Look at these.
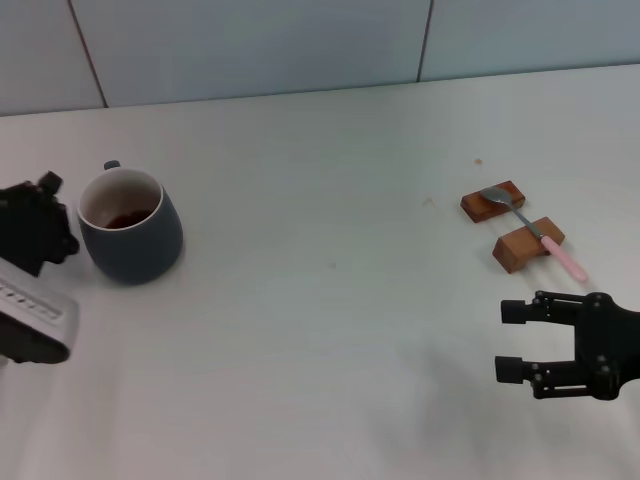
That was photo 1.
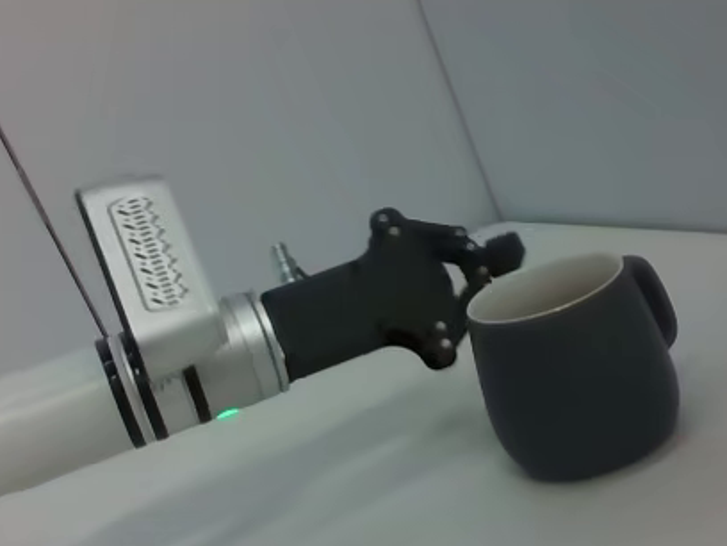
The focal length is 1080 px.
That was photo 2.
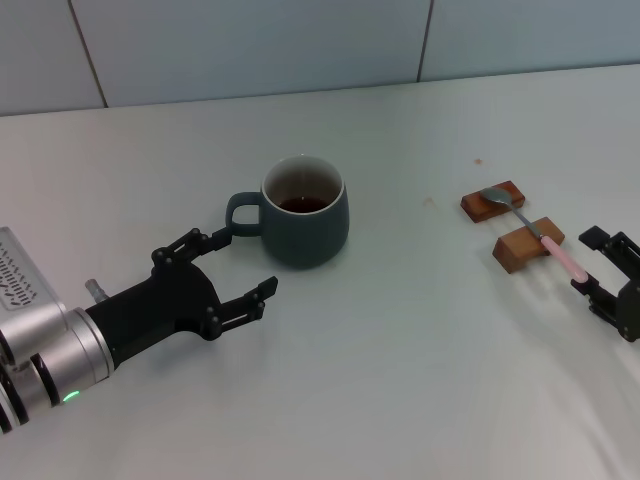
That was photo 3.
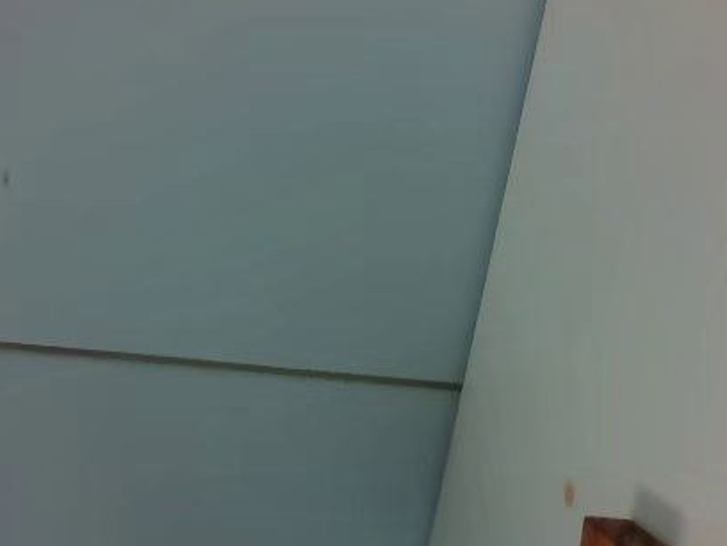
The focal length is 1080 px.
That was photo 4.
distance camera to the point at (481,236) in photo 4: 42.5 cm
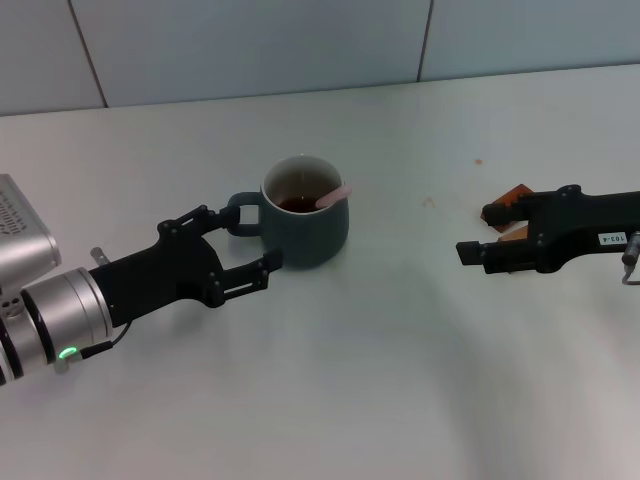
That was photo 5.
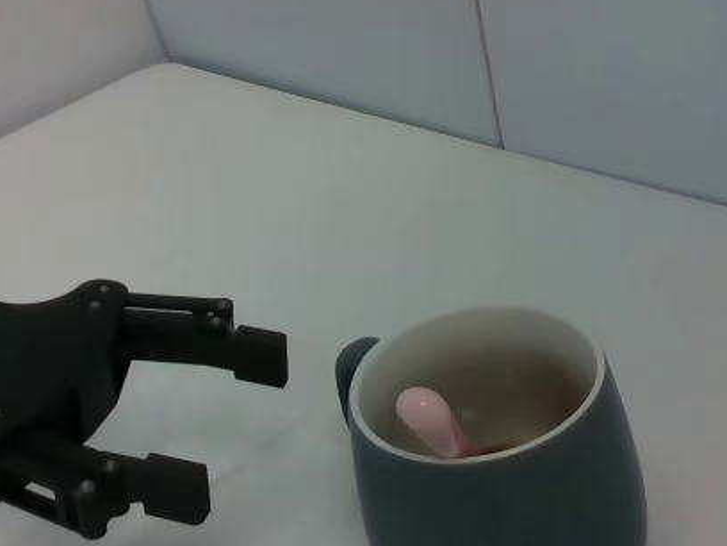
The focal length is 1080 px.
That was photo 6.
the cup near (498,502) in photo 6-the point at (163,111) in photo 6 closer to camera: the cup near (498,502) in photo 6
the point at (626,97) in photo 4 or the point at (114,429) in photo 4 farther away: the point at (114,429) in photo 4
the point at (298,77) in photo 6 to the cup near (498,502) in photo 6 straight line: 51.7 cm
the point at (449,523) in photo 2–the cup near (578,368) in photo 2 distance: 9.9 cm
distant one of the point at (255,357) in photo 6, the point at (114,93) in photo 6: the point at (114,93) in photo 6
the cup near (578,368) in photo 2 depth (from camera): 48.9 cm
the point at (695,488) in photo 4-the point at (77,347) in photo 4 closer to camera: the point at (695,488) in photo 4
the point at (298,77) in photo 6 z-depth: 76.8 cm
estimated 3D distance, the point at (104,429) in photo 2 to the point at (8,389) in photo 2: 5.0 cm
